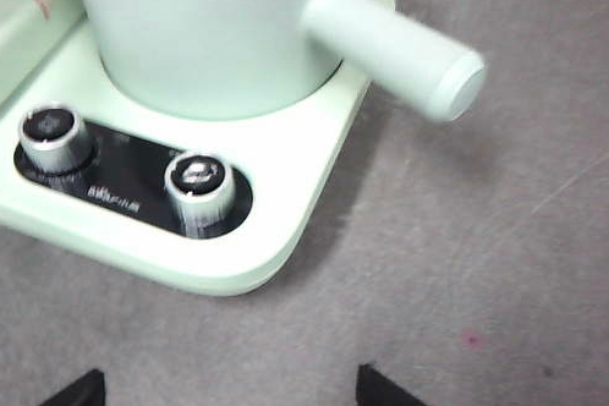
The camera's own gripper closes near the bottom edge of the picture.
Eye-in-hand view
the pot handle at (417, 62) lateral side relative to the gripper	Right
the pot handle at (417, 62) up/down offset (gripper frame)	6.3 cm up
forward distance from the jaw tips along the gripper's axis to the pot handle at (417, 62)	14.0 cm
